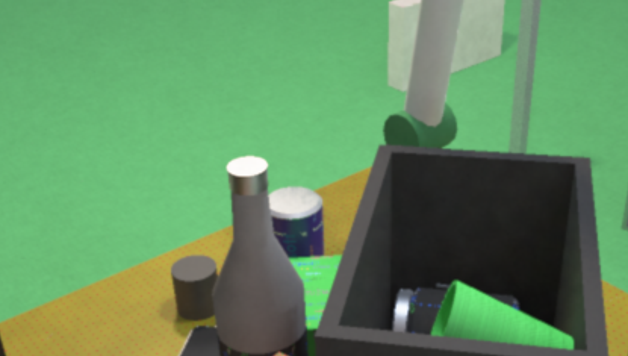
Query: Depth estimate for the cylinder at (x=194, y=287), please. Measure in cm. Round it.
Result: 98 centimeters
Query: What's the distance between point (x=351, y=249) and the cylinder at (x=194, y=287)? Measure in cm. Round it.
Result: 31 centimeters
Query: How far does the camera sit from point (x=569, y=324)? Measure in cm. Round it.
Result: 74 centimeters
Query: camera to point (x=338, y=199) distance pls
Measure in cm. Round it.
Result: 122 centimeters
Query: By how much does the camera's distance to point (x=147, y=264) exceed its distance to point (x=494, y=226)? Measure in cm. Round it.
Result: 23 centimeters
